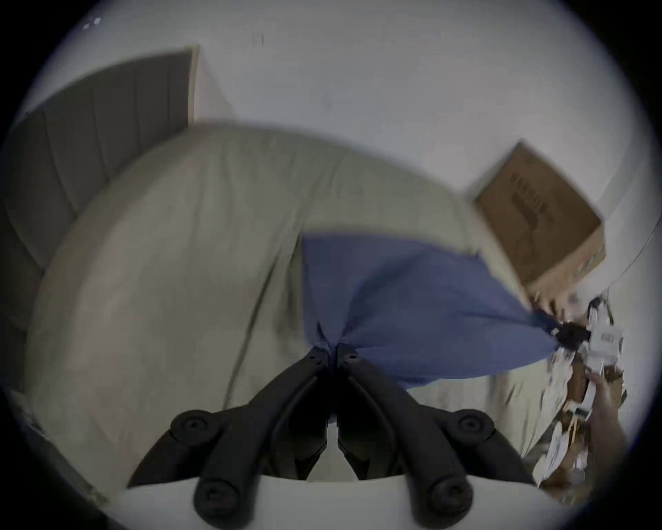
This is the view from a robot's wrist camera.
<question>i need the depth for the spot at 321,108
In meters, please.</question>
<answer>The range from the camera to the spot at 321,108 is 0.612m.</answer>
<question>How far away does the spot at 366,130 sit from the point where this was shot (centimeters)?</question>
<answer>The distance from the camera to the spot at 366,130 is 68.2cm.</answer>
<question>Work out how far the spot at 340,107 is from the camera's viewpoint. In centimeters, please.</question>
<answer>The depth of the spot at 340,107 is 60.8cm.</answer>
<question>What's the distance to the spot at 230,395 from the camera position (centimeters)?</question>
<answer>The camera sees the spot at 230,395 at a depth of 17.1cm.</answer>
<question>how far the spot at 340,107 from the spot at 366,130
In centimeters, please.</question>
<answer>The estimated distance from the spot at 366,130 to the spot at 340,107 is 14.6cm.</answer>
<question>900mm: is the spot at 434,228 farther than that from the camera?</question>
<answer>No.</answer>
